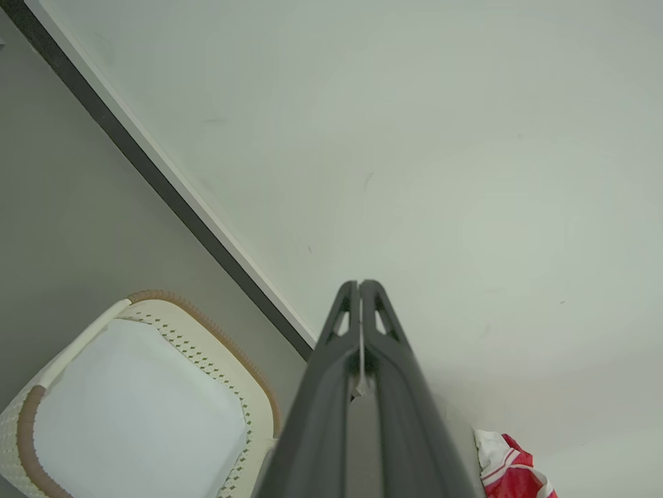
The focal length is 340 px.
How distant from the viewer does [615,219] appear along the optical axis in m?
0.54

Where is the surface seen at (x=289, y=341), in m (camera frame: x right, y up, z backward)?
(-0.102, -0.229, -0.832)

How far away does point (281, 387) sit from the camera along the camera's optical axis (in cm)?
75.1

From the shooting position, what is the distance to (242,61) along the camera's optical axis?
1.731 ft

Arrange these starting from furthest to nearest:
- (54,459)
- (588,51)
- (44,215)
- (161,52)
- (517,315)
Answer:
(517,315)
(161,52)
(44,215)
(588,51)
(54,459)

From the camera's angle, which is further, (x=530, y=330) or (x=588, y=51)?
(x=530, y=330)

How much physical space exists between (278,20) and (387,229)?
0.37 meters

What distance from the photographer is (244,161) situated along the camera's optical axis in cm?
61.3

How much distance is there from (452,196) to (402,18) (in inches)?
10.87

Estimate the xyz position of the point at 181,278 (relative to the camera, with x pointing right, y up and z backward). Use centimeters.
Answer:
(-28.0, -5.6, -64.5)

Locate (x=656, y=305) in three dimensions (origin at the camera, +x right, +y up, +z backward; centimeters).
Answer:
(64.3, -11.0, -60.2)

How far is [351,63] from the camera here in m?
0.50

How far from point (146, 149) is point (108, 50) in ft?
0.52

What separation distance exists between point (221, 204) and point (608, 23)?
66.2 centimetres

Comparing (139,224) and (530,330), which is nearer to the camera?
(139,224)

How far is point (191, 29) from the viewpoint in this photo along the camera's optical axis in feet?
1.70

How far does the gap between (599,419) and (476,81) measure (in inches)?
35.51

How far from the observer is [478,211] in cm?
57.9

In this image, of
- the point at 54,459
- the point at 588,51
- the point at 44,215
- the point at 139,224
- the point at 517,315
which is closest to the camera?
the point at 54,459

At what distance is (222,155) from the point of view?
614 millimetres

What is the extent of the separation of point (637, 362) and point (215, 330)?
884 mm

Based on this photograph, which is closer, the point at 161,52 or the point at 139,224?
the point at 161,52

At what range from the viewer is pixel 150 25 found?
0.52 meters
